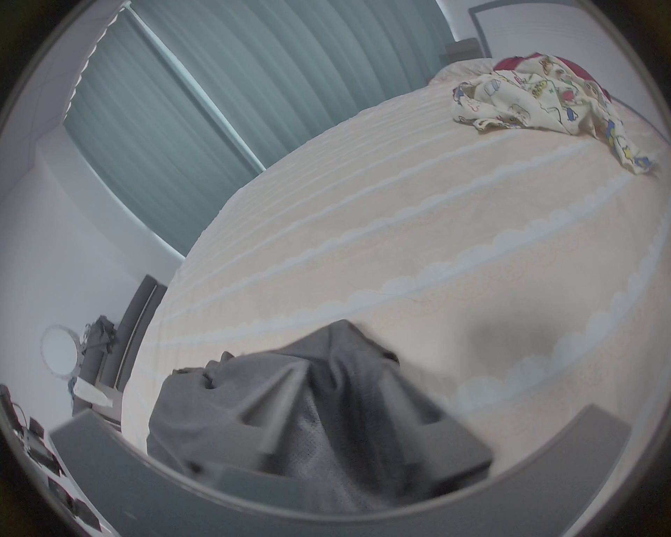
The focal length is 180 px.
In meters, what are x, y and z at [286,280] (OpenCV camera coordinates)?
(-0.053, 0.012, 0.193)

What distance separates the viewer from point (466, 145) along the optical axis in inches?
6.99

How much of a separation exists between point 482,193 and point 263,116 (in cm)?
148.2

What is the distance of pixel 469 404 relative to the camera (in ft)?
0.20

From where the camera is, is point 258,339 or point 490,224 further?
point 258,339

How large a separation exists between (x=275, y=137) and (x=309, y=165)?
1.01 m

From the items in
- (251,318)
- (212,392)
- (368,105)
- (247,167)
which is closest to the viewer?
(212,392)

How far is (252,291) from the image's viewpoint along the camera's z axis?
8.52 inches

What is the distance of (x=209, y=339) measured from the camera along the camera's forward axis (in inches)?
8.10

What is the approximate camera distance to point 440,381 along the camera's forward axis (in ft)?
0.25

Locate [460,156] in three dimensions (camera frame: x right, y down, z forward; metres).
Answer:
(0.152, -0.136, 0.170)

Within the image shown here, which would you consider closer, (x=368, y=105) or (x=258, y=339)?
(x=258, y=339)

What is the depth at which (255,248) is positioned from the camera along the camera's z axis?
29.2 centimetres

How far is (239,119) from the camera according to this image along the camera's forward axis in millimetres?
983

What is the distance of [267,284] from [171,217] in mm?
2178

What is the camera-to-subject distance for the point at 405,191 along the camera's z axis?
183 mm

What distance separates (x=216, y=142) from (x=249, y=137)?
27.9cm

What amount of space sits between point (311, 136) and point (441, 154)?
1.29 metres

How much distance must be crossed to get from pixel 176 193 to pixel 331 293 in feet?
6.77

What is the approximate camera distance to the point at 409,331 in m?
0.10

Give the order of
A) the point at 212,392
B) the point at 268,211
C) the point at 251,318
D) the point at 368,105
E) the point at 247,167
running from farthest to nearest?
the point at 247,167
the point at 368,105
the point at 268,211
the point at 251,318
the point at 212,392

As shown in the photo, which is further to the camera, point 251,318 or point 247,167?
point 247,167

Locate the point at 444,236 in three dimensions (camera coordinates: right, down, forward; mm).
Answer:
(85, -25, 126)
